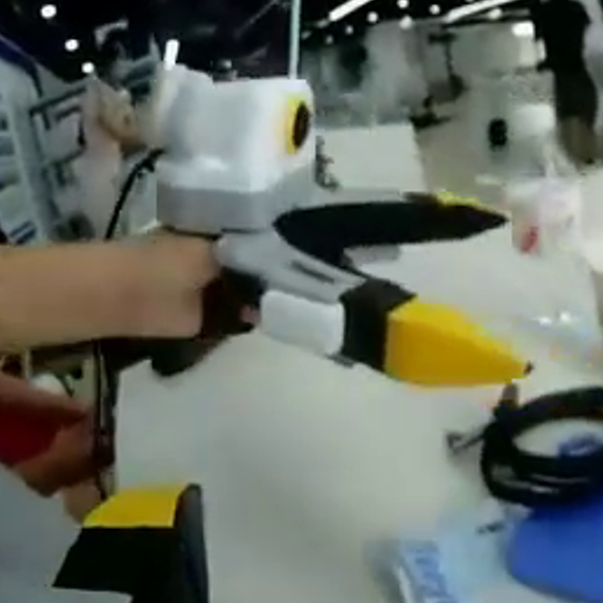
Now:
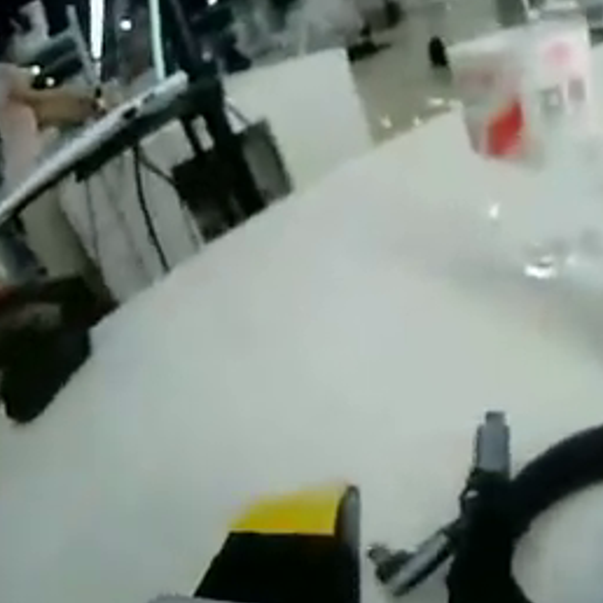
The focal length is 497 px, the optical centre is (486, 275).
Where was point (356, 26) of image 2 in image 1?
[420, 95]
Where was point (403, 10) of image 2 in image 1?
[466, 84]
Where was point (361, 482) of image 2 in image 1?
[435, 408]
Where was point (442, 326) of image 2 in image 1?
hidden
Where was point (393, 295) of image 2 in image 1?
hidden
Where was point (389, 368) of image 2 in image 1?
hidden
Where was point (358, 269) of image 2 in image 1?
hidden
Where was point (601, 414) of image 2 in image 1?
[561, 386]
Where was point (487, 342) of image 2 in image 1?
hidden
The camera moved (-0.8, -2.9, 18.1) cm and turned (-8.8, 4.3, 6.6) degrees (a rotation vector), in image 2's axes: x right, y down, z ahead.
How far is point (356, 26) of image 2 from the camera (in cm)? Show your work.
Match in image 1: (420, 95)
Lens distortion: too large to triangulate
Estimated depth ≈ 449.9 cm
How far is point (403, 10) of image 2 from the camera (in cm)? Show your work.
Match in image 1: (466, 84)
Lens distortion: too large to triangulate
Estimated depth ≈ 453.6 cm
